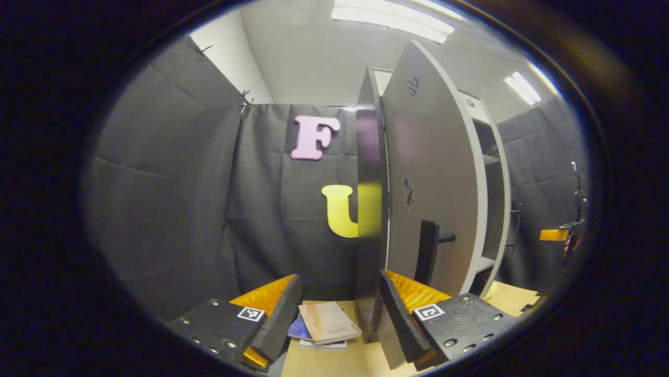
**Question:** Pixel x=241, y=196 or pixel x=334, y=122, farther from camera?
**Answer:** Pixel x=334, y=122.

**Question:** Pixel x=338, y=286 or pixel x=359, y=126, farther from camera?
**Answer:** Pixel x=338, y=286.

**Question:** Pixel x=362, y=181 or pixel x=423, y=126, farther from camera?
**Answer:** Pixel x=362, y=181.

